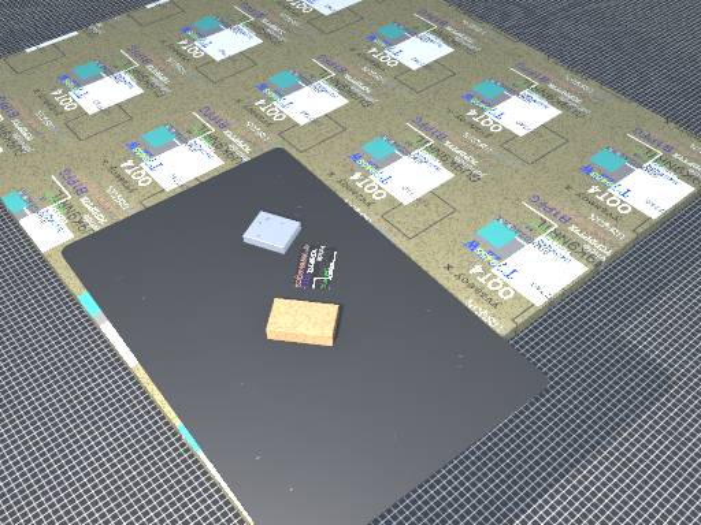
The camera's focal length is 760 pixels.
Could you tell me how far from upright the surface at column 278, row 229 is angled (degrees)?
90
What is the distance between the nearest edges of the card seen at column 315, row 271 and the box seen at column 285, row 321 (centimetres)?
4.4
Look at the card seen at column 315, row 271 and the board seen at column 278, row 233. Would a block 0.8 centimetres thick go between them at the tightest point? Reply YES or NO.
YES.
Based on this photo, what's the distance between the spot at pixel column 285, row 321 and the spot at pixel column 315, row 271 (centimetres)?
12.1
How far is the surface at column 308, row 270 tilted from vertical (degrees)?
90
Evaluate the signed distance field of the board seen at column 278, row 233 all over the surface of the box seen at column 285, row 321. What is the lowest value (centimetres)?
10.6
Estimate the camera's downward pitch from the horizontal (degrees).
47
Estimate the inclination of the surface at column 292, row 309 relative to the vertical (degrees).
90
